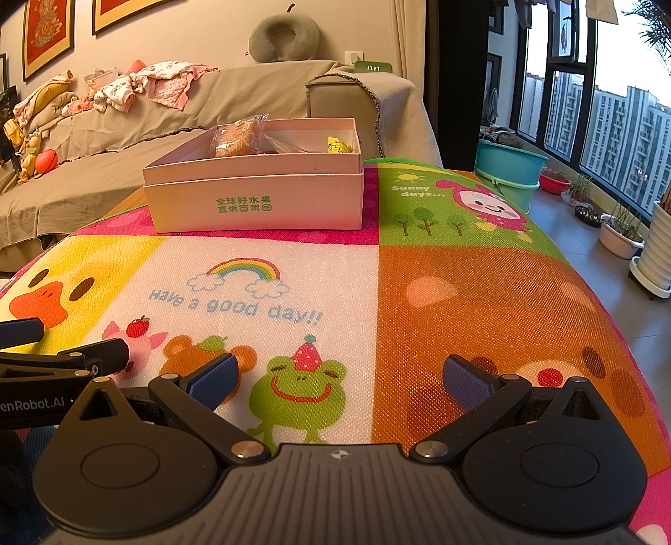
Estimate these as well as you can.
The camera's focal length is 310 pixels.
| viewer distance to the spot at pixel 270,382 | 0.148 m |
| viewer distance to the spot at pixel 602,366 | 0.135 m |
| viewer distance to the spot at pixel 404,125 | 0.628 m |
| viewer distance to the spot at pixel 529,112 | 2.616 m |
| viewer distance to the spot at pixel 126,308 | 0.186 m |
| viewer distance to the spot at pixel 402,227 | 0.265 m |
